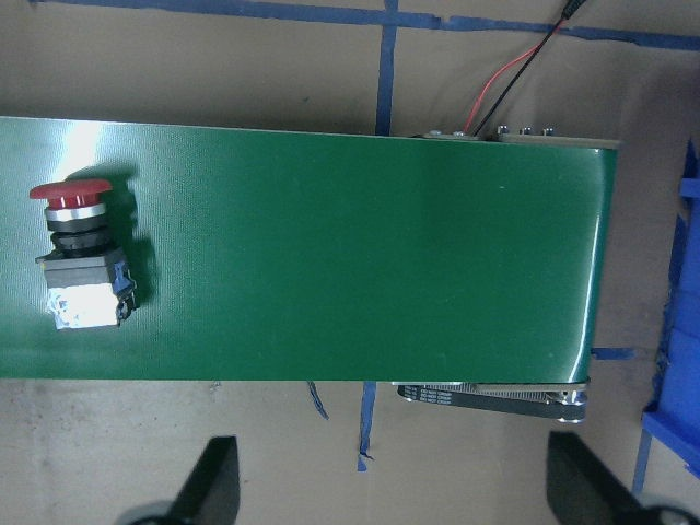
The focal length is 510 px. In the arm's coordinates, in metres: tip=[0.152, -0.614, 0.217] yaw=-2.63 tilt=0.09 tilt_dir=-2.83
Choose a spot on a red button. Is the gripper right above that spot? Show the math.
Red button: at (69, 194)
Where the gripper would land: (349, 325)
Error right in the picture ≈ -0.147 m
Error up in the picture ≈ 0.083 m
Picture right, in the arm's axes = (cos(yaw), sin(yaw)) = (cos(-2.63), sin(-2.63)) = (-0.872, -0.490)
Picture up, in the arm's axes = (-sin(yaw), cos(yaw)) = (0.490, -0.872)
Move = error right × picture right + error up × picture up = -0.147 × (-0.872, -0.490) + 0.083 × (0.490, -0.872) = (0.169, 0.000) m
Goal = tip + move = (0.152, -0.614) + (0.169, 0.000) = (0.321, -0.614) m
Distance to move = √(0.169² + 0.000²) = 0.169 m
Lined up (within 0.02 m)? 0.169 ≥ 0.02, so no
